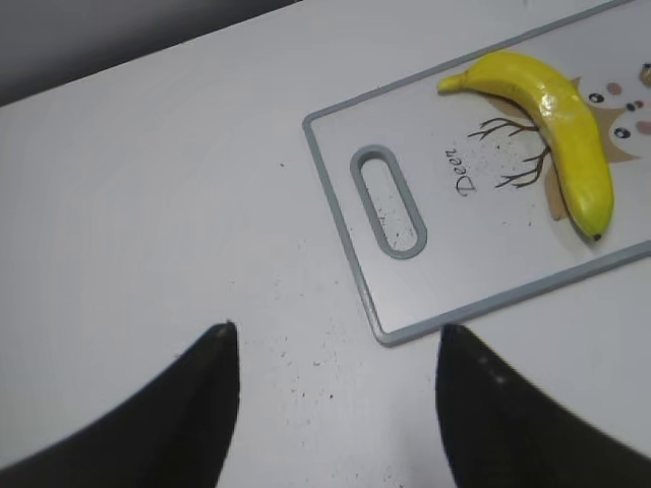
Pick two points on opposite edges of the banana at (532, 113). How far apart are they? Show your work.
Real span ≈ 15.7 cm
Opposite edges: (478, 60), (614, 194)
Span in pixels = √((614 − 478)² + (194 − 60)²) = 191 px
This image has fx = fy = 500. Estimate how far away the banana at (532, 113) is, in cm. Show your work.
Depth = focal length × real span / span in pixels = 500 × 15.7 / 191 = 41.1 cm
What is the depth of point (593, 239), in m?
0.352
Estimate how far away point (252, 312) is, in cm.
40.5
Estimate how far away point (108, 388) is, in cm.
40.1
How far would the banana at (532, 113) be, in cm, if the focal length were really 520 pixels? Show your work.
Depth = focal length × real span / span in pixels = 520 × 15.7 / 191 = 42.7 cm
